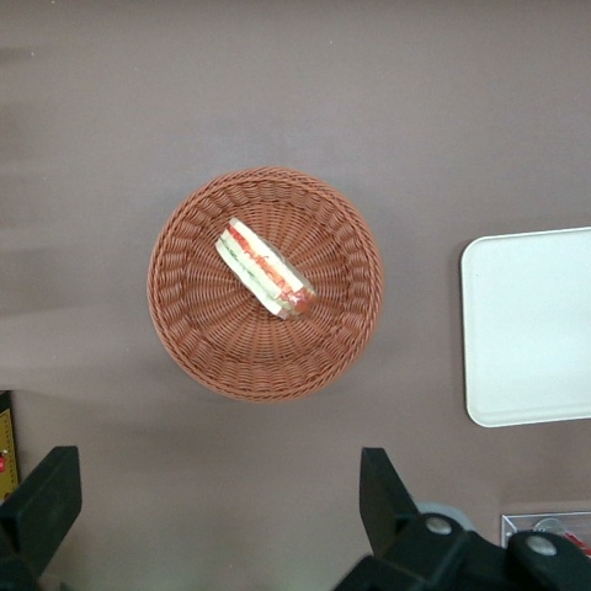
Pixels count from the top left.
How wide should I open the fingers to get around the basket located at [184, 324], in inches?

11.5 inches

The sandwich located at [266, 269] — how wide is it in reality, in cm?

5.2 centimeters

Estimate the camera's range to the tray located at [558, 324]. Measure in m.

0.654 meters

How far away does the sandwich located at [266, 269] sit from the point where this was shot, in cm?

54.5 centimeters

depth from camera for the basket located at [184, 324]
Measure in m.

0.636 meters

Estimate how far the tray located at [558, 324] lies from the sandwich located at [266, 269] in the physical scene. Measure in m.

0.424 meters

